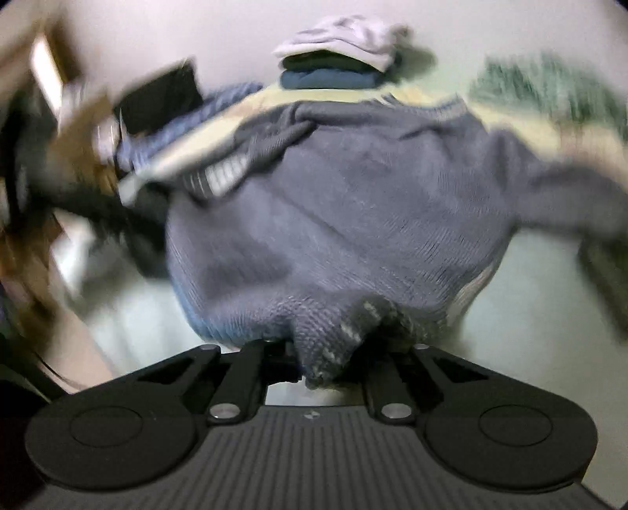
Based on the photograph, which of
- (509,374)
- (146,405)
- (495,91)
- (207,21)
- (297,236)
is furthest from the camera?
(207,21)

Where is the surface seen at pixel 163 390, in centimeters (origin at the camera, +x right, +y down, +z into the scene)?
(-3.5, 3.2, 5.7)

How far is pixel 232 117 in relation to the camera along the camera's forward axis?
506 millimetres

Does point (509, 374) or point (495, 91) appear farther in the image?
point (495, 91)

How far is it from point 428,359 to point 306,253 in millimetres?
134

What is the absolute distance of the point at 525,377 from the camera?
111 millimetres

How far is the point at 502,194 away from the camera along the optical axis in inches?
7.69

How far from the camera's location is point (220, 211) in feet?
0.86

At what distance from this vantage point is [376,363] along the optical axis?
0.08m

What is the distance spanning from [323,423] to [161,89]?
0.86 meters

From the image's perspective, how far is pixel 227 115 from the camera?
1.733 ft

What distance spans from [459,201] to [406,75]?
1.436 ft

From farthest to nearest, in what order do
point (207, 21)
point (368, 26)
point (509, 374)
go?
point (207, 21) → point (368, 26) → point (509, 374)

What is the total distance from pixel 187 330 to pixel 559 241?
0.28m

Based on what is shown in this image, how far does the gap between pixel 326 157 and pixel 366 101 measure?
0.17 metres

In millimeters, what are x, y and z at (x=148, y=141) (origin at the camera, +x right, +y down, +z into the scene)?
(-432, -297, 638)

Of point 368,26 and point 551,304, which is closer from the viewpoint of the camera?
point 551,304

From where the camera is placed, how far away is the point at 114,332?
7.75 inches

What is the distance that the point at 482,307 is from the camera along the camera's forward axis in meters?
0.15

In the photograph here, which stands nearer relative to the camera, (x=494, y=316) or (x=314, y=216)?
(x=494, y=316)

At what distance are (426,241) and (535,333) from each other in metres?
0.09

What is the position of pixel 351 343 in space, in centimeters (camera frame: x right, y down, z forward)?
(1.1, 2.6, 8.2)

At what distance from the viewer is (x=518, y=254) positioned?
16.2cm
